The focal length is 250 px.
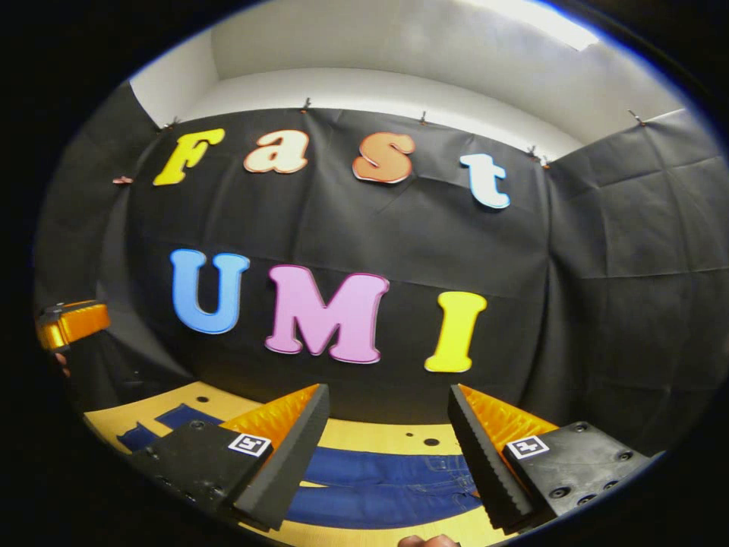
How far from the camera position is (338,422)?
0.677 m

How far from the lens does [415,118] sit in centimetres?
87.8

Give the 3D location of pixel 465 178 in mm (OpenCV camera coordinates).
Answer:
(365, -404, 784)

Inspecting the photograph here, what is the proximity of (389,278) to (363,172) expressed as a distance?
16.60 inches

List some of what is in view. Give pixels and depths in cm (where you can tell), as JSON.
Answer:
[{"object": "jeans", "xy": [394, 486]}, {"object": "cuffs", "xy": [140, 437]}, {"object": "table", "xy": [372, 436], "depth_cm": 59.9}]

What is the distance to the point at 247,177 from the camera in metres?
0.754

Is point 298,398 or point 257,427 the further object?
point 298,398

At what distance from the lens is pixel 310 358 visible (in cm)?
68.4

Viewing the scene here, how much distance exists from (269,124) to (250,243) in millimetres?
634

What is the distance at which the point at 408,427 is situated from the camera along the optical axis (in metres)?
0.664

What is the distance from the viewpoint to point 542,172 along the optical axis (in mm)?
882

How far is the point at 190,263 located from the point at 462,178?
3.405 feet

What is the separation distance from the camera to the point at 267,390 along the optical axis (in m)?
0.691

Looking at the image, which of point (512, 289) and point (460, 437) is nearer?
point (460, 437)

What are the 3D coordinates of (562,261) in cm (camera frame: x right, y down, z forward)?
(77.1, -6.0, 72.0)

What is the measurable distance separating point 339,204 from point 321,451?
0.834 meters

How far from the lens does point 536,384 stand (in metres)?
0.658

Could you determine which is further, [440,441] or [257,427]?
[440,441]
